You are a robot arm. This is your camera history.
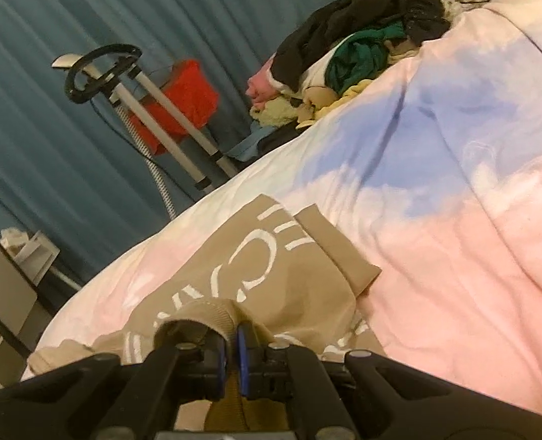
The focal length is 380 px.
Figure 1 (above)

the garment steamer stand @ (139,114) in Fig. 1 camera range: 39.5 inches
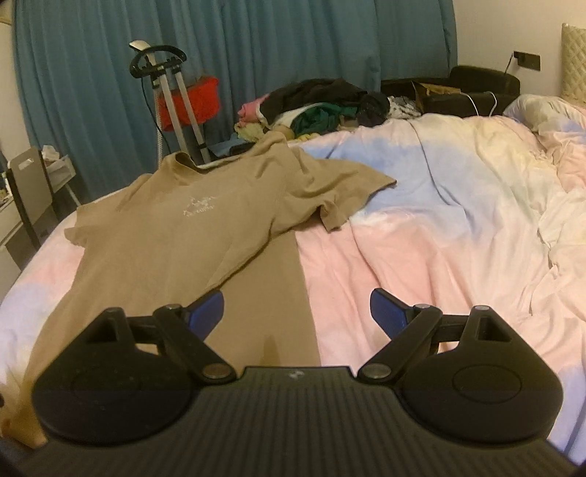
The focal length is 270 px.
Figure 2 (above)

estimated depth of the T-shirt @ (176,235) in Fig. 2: 15.1 inches
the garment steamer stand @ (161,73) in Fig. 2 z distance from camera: 33.7 inches
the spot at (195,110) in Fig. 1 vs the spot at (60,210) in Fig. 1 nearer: the spot at (195,110) in Fig. 1
